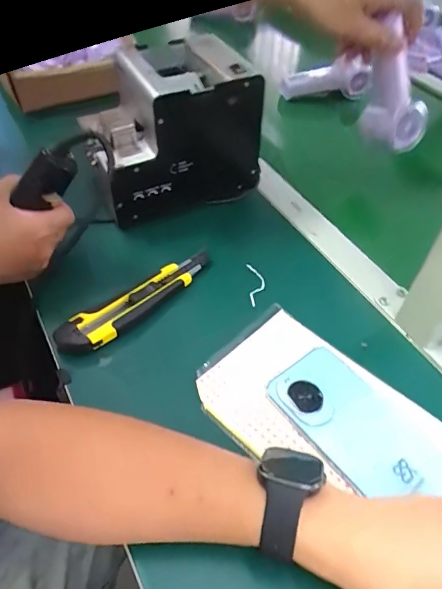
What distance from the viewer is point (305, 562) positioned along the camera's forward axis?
26.3 cm

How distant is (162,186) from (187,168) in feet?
0.118

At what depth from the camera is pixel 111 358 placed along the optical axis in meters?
0.409

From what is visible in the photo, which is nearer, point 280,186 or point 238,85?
point 238,85

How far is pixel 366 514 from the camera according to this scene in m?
0.267

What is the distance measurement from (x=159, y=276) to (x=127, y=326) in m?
0.064

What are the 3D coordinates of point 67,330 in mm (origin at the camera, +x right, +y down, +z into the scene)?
(-137, 32, 401)

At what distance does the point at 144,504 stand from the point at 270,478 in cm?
8.1

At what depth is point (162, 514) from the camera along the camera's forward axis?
279 millimetres

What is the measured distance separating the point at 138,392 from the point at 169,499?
17.2 centimetres

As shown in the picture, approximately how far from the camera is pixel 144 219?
1.744ft

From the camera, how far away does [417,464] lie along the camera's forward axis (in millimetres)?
339

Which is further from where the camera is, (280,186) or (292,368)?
(280,186)

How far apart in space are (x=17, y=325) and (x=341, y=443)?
33.6 cm

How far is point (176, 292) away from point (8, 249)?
0.524 feet

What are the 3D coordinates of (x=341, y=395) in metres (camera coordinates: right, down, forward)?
(0.099, 0.083, 0.367)

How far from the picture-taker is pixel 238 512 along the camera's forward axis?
0.273m

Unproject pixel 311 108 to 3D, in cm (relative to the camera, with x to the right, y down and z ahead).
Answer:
(16.2, -33.2, 80.3)

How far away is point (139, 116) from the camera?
529 mm

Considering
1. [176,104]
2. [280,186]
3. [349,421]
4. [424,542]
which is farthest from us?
[280,186]

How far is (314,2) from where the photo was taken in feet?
1.731

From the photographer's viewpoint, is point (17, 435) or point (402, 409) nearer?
point (17, 435)

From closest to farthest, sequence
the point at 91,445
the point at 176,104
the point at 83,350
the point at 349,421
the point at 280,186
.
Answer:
the point at 91,445 < the point at 349,421 < the point at 83,350 < the point at 176,104 < the point at 280,186
